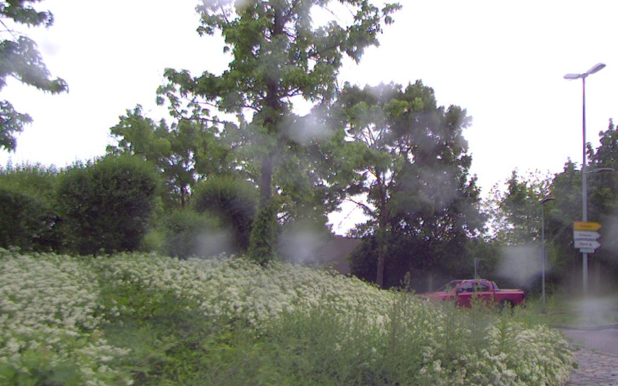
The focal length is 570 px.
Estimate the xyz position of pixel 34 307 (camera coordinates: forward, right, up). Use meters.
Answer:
(5.54, -2.64, -1.06)

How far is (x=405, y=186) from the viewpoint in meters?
27.6

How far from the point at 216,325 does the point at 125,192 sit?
4.90m

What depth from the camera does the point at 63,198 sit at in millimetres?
10090

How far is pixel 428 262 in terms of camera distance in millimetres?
36201

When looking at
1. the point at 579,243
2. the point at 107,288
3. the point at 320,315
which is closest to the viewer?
the point at 320,315

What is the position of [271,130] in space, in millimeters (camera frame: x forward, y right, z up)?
(8906, -562, 903)

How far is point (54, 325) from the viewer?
4.94 meters

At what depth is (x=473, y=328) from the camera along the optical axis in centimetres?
525

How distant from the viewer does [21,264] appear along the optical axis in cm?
676

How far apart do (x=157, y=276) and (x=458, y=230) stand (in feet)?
101

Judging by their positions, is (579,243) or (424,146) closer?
(579,243)

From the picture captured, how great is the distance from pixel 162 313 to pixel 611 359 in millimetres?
7691

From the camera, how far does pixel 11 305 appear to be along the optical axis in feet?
17.9

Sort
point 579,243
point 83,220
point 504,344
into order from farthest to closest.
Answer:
point 579,243
point 83,220
point 504,344

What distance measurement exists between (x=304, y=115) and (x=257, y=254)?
2.33 m

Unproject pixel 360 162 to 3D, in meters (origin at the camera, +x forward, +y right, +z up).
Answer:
(9.81, 0.89, 0.49)

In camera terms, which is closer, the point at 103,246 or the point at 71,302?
the point at 71,302

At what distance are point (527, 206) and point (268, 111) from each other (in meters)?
39.8

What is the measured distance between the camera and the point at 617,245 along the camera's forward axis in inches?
1495

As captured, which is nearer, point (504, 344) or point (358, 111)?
point (504, 344)

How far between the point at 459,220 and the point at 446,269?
600 centimetres

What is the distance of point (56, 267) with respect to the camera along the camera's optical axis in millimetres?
6624
